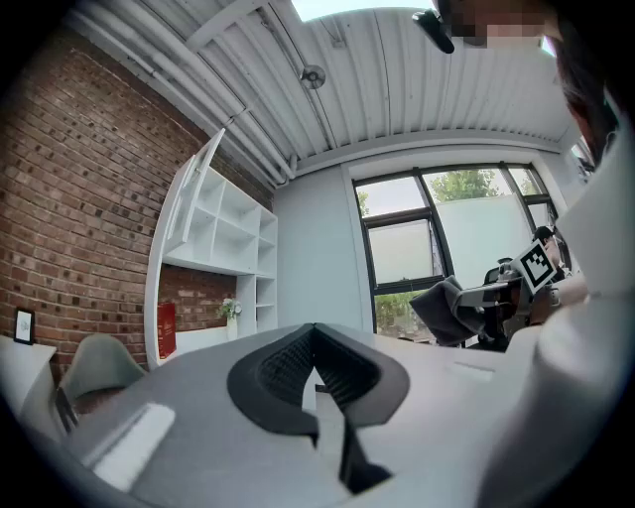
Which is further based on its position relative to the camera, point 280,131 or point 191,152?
point 280,131

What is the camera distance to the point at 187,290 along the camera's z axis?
0.832 meters

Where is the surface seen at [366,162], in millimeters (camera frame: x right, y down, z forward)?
(653, -1169, 1720)

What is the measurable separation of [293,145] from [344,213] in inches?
44.54

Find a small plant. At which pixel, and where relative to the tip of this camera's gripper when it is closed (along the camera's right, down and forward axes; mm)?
[229, 310], offset (-611, 351, 814)

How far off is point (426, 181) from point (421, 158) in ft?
1.053

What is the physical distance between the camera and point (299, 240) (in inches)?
70.01

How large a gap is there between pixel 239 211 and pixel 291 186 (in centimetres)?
101.2

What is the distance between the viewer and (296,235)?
1807mm

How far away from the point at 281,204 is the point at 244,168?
0.682m

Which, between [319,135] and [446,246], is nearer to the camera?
[446,246]

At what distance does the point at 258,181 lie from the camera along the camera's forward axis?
1820mm

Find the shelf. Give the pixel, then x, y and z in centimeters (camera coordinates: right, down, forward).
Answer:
[220,238], at (-77.9, -11.1, 110.2)

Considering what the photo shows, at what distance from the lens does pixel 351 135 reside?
1598 mm

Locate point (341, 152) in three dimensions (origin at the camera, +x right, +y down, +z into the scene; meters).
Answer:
(0.332, -1.299, 1.722)

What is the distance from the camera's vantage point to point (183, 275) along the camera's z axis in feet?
2.697

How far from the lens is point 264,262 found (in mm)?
1465

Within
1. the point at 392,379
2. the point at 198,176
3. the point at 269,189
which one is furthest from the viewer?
the point at 269,189

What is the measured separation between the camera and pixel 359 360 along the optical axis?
2.48 inches
